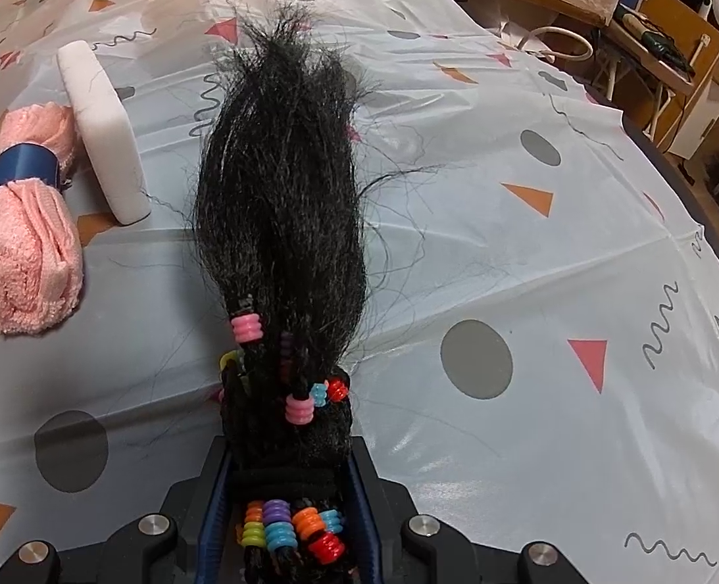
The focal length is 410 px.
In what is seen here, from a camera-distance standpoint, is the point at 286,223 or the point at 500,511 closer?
the point at 286,223

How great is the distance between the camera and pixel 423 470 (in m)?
0.124

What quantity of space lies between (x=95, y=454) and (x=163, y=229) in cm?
9.8

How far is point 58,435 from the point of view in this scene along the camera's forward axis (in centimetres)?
10.6

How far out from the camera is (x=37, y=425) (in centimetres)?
10.5

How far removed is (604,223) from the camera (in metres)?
0.214

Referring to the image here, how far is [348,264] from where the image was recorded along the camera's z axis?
0.324 feet

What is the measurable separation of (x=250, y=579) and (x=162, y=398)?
2.79 inches

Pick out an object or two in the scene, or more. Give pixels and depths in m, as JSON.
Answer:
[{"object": "worktop", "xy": [560, 250], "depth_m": 0.192}, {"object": "beaded black hairpiece", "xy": [283, 211], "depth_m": 0.091}]

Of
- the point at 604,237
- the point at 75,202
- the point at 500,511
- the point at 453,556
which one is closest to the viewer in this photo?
the point at 453,556

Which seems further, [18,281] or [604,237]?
[604,237]

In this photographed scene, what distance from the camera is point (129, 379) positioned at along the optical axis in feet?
0.401

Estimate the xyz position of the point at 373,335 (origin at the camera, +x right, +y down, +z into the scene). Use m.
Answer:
(0.005, 0.016, 0.147)

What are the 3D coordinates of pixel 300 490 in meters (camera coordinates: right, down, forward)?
(-0.013, 0.048, 0.089)

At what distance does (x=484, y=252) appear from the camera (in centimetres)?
17.9

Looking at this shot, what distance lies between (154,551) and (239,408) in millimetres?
43

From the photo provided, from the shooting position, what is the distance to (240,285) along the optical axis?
0.091 m

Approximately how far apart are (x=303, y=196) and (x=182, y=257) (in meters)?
0.084
